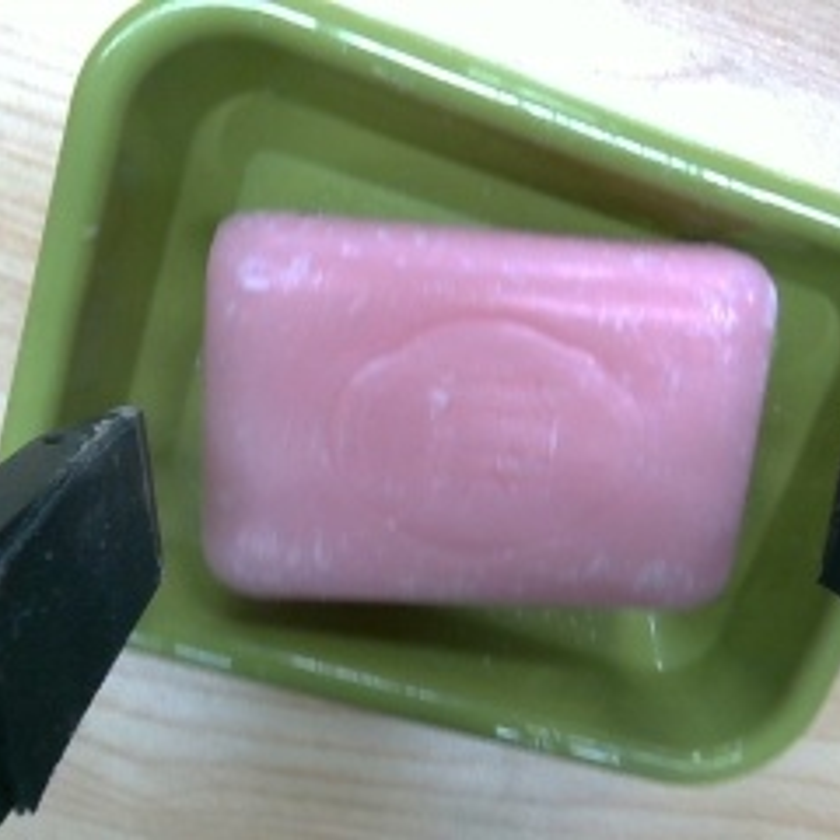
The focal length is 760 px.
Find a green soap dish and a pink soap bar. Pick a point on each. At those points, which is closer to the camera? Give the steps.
Green soap dish: at (278, 106), depth ≈ 11.5 cm
Pink soap bar: at (484, 390), depth ≈ 8.4 cm
Depths: 8.4 < 11.5
Answer: pink soap bar
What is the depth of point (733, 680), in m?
0.127
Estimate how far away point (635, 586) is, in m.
0.089
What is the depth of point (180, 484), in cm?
12.8
